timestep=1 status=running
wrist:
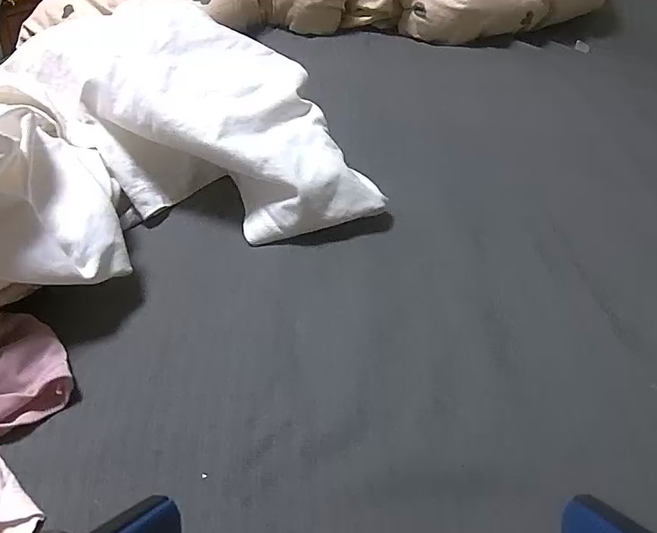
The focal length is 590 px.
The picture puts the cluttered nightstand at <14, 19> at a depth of 166.4cm.
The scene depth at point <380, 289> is 33.3cm.
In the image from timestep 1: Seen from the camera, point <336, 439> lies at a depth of 25.3cm.
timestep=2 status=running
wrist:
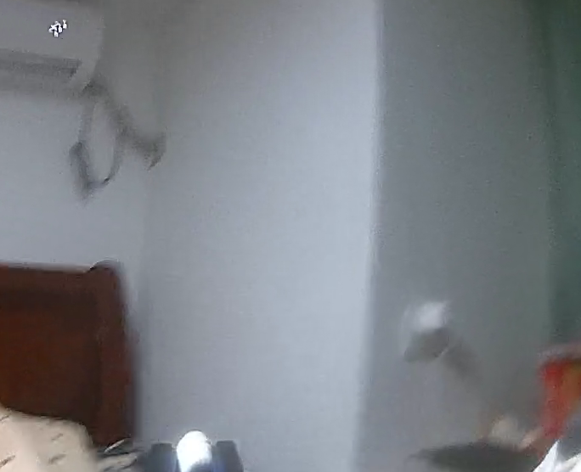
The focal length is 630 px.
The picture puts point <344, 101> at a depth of 134.7cm.
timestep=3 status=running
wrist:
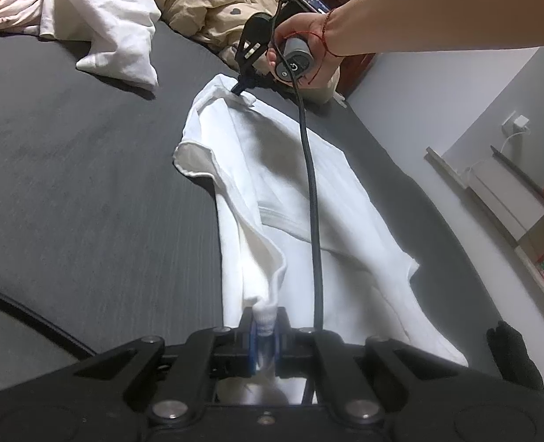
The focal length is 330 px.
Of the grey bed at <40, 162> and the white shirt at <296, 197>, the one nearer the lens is the grey bed.
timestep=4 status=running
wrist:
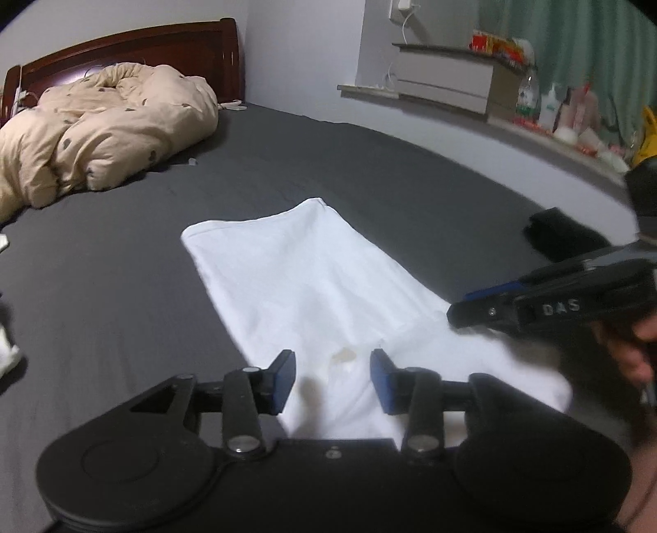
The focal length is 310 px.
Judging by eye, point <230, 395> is 8.0cm from the camera.
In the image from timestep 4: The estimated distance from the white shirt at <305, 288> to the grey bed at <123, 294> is 17.9cm.
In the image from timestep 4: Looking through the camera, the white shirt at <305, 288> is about 26.7cm away.
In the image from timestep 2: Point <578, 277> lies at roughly 145.8cm from the camera.
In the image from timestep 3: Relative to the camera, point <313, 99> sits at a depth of 88.2cm.
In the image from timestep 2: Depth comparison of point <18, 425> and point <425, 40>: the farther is point <425, 40>.
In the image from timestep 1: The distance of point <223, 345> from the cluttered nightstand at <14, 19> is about 191.2cm.
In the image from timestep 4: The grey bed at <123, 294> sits 24.3cm from the camera.
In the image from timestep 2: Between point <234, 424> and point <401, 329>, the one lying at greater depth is point <234, 424>.
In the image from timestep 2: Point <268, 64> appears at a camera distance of 162.0cm.
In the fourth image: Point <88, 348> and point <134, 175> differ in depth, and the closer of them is point <88, 348>.
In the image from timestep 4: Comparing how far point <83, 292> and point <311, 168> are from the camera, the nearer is point <83, 292>.
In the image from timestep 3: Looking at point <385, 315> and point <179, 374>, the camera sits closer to point <179, 374>.
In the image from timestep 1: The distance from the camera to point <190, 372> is 29.0cm.
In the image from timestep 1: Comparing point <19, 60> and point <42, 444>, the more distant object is point <19, 60>.
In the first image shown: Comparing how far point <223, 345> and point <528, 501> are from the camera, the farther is point <223, 345>.
